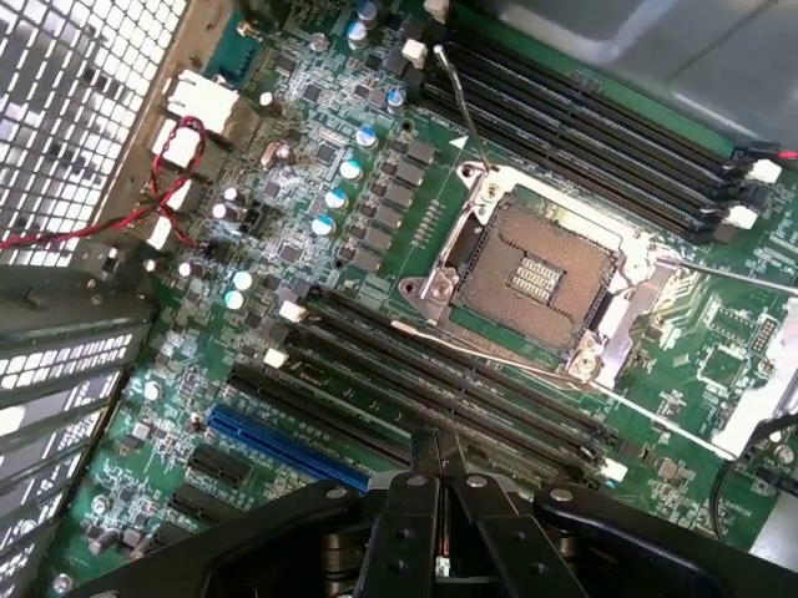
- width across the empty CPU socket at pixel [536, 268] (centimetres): 5.6
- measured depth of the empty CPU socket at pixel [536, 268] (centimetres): 21.3
